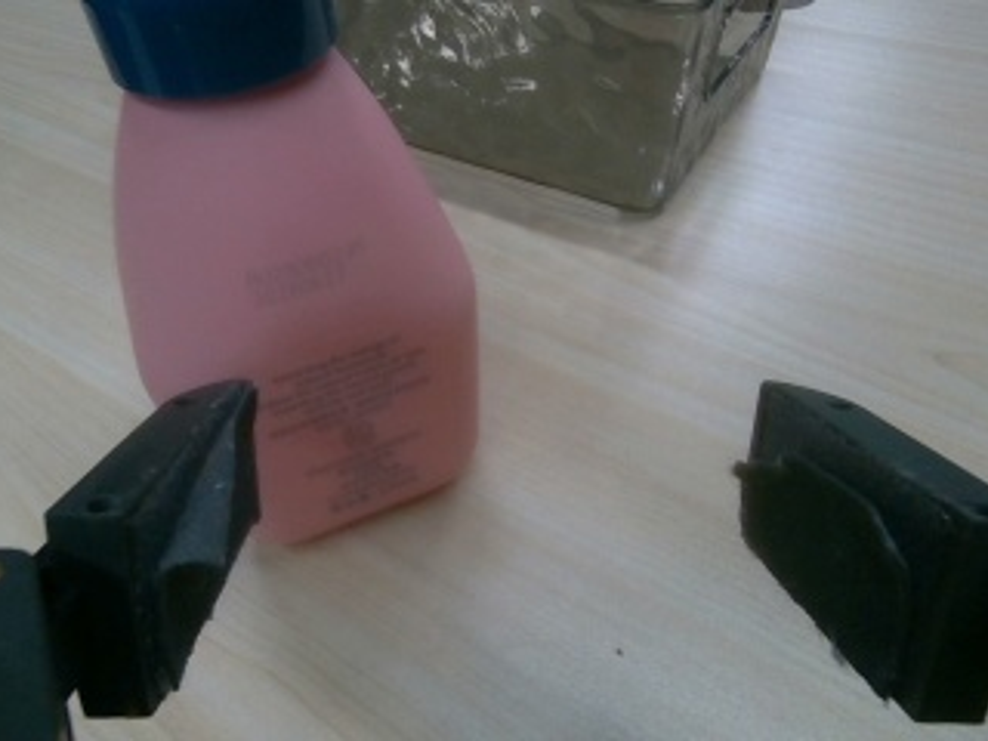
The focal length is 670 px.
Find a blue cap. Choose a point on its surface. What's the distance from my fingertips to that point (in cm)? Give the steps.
Where the fingertips would meet: pixel (490, 409), depth: about 11.2 cm
Blue cap: pixel (186, 47), depth: about 9.6 cm
Forward = object depth - fingertip depth = 9.6 - 11.2 = -1.6 cm
Right of the fingertips: about -4.5 cm
Down from the fingertips: about -5.3 cm
Straight-line distance = sqrt(forward^2 + right^2 + down^2) = sqrt((-1.6)^2 + (-4.5)^2 + (-5.3)^2) = 7.1 cm
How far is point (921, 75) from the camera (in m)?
0.316
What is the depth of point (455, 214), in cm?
26.5
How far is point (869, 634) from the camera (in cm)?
7.4
